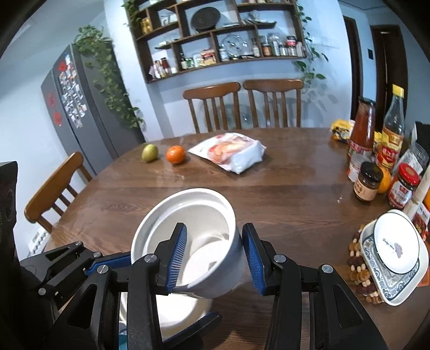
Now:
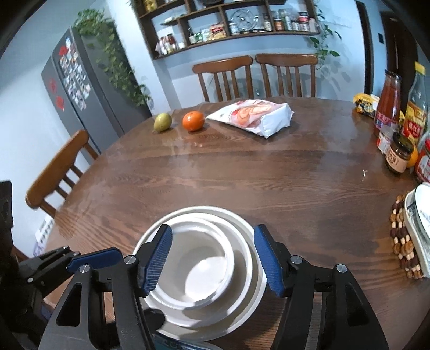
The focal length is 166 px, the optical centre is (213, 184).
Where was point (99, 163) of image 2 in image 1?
[92, 186]
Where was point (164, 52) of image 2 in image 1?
[158, 76]
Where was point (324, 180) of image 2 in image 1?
[284, 214]
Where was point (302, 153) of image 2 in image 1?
[268, 188]
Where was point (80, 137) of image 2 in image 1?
[75, 159]
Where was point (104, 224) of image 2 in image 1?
[96, 244]
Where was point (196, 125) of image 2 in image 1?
[177, 159]
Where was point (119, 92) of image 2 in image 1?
[113, 113]
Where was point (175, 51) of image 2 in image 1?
[168, 75]
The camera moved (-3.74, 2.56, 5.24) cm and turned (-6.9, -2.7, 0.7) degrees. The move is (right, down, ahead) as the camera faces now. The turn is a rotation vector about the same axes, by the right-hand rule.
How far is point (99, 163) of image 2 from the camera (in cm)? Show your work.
Same point in image 1: (92, 186)
Lens distortion: too large to triangulate
Depth: about 50.6 cm
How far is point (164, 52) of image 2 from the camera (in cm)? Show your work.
Same point in image 1: (158, 76)
Lens distortion: too large to triangulate
Depth: about 98.9 cm
